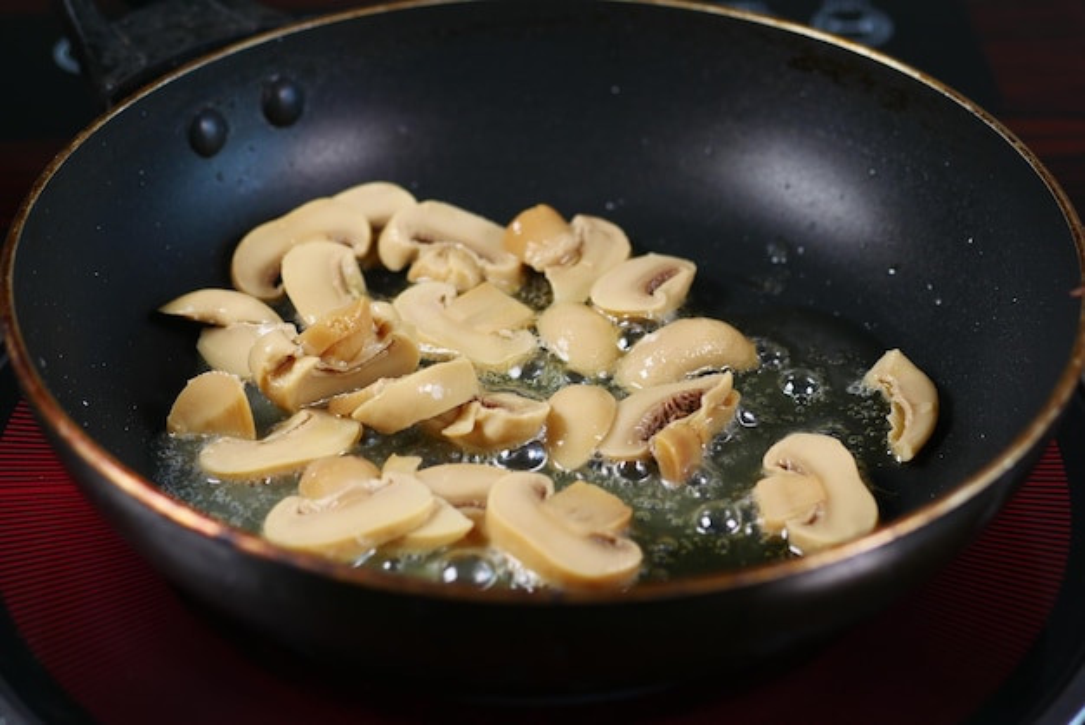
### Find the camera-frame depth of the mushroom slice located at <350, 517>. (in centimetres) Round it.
45 cm

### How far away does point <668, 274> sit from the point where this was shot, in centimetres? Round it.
56 cm

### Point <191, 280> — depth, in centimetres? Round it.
56 cm

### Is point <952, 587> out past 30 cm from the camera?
yep

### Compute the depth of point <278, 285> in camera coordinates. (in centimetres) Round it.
56 cm

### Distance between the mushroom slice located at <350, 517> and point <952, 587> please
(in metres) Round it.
0.14 m

